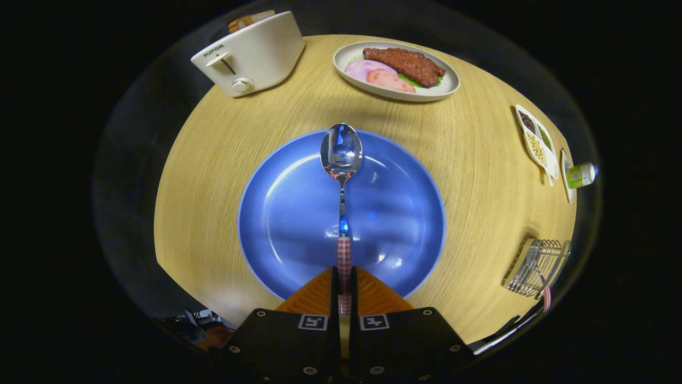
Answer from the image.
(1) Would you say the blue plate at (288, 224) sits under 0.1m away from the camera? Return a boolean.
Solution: false
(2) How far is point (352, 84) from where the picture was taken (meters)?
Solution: 0.189m
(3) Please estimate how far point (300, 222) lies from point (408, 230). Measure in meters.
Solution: 0.110m
